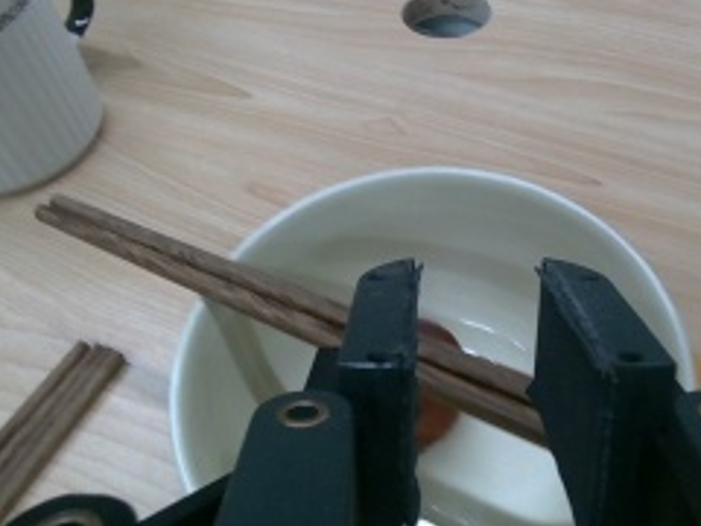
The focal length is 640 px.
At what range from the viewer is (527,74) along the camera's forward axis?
311 millimetres

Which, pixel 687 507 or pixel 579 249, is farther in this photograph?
pixel 579 249

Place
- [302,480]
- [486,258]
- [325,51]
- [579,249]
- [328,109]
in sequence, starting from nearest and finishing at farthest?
[302,480]
[579,249]
[486,258]
[328,109]
[325,51]

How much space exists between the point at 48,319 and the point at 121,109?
12.4 cm

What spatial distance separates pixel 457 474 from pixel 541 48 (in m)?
0.228

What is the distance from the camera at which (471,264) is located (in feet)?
0.640

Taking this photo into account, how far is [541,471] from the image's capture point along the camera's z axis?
0.629ft

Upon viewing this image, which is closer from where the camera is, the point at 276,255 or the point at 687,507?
the point at 687,507

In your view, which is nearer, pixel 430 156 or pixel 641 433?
pixel 641 433

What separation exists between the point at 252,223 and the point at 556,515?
0.542ft

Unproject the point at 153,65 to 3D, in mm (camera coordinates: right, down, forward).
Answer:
(-104, -105, 354)

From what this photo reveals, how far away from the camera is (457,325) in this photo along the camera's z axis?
0.680 ft

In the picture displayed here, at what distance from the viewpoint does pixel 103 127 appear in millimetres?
327

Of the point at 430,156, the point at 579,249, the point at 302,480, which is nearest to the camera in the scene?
the point at 302,480

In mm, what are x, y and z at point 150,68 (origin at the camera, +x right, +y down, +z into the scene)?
(-105, -103, 352)

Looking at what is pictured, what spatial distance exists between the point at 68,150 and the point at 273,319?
19.2cm

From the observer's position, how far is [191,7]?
385 mm

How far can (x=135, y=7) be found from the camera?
39.2 centimetres

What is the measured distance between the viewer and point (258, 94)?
0.327 metres

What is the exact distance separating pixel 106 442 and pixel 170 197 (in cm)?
11.2

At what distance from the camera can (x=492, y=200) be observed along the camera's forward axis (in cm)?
18.0

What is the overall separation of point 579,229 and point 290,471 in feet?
0.422

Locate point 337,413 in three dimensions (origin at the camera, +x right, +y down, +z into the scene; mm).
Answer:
(-1, 17, 71)
